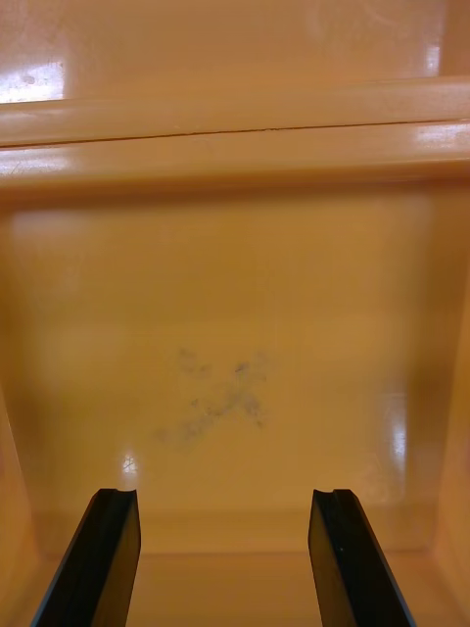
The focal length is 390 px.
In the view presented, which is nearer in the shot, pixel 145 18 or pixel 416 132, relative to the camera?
pixel 416 132

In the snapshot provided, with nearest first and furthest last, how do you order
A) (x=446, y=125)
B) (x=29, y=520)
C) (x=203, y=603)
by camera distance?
(x=446, y=125) < (x=203, y=603) < (x=29, y=520)

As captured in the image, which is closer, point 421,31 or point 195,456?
point 421,31

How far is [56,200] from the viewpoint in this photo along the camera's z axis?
220 millimetres

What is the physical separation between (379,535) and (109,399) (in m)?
0.223

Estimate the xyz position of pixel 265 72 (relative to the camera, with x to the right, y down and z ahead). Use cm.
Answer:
(2.0, -12.6, 20.0)

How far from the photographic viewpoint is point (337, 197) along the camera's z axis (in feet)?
0.714

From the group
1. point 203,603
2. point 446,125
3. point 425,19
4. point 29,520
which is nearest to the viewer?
point 446,125

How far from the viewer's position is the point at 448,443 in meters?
0.259

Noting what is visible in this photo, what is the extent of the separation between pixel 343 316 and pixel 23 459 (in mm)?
241

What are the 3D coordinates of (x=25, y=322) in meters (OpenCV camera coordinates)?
(-0.127, 0.006, 0.243)

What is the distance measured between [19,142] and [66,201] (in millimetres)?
70

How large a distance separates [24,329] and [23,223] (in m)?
0.066

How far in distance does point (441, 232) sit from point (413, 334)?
63 millimetres

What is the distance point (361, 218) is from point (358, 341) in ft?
0.246

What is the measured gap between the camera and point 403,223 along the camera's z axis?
0.221 meters

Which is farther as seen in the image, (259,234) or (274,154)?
(259,234)

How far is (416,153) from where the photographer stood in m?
0.150

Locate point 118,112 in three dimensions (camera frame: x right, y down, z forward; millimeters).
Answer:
(-42, -78, 148)

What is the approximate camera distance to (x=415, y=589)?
267 millimetres

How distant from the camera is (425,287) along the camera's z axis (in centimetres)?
23.2

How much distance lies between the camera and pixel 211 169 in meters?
0.154

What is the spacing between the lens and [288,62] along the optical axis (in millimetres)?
198
